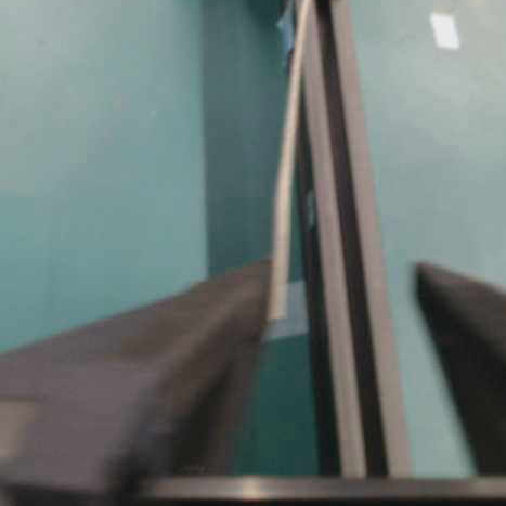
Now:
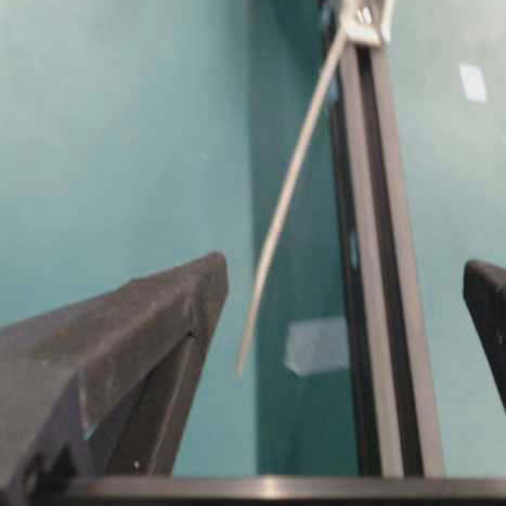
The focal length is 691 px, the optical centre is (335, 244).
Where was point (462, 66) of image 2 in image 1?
[433, 15]
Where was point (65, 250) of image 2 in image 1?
out of view
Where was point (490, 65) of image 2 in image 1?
[463, 10]
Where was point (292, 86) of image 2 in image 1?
[248, 33]
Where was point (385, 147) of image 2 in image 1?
[345, 98]
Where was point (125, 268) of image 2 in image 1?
[64, 232]
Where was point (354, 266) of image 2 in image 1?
[311, 226]
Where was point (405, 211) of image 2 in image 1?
[367, 167]
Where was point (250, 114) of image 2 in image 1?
[203, 64]
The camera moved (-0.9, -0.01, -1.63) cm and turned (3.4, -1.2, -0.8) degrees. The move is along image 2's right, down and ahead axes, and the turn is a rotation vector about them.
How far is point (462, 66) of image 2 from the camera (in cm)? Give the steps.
Same point in image 1: (433, 15)
Lens distortion: small
With the camera's turn undone = (433, 15) rotated by (-3.4, 1.2, 0.8) degrees = (449, 60)
Disparity in x = 449 − 462 = -13 px
Pixels from centre = 449 − 335 = 114 px
Depth = (focal length × move right − pixels from centre × move ahead) ÷ disparity = (691 × (-0.9) − 114 × (-1.63)) ÷ (-13) = (-621.9 − (-185.82)) ÷ (-13) = -436.08 ÷ (-13) = 33.5 cm
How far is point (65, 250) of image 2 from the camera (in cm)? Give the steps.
Same point in image 1: out of view, so can't triangulate
Depth by eye ≈ 23.0 cm
